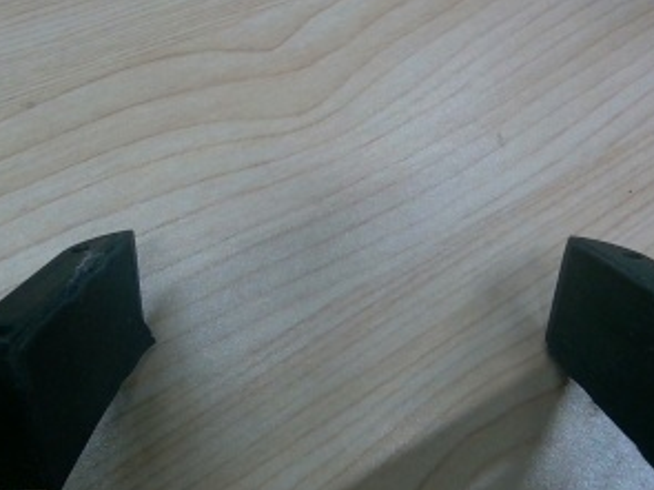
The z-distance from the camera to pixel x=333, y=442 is 0.09 meters.
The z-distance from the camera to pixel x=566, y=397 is 0.10 meters.
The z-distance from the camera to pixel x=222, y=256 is 0.11 meters.
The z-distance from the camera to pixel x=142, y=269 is 0.11 meters.
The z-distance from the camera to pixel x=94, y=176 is 0.12 meters.
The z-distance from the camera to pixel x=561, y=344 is 0.09 meters.
